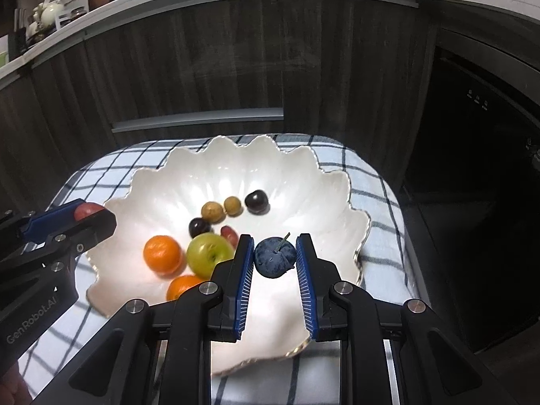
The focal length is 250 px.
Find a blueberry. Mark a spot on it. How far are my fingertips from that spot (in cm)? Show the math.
Where the fingertips would meet: pixel (276, 242), depth ~ 12.9 cm
Blueberry: pixel (272, 263), depth ~ 10.8 cm
Forward = object depth - fingertip depth = 10.8 - 12.9 = -2.1 cm
Right of the fingertips ~ -0.2 cm
Down from the fingertips ~ 0.4 cm
Distance = sqrt(forward**2 + right**2 + down**2) = sqrt((-2.1)**2 + (-0.2)**2 + 0.4**2) = 2.1 cm
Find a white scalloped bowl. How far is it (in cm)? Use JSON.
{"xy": [307, 198], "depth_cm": 28.3}
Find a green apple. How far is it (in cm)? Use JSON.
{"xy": [207, 249], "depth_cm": 21.3}
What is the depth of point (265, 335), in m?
0.177
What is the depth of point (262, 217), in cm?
29.8
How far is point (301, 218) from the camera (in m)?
0.281
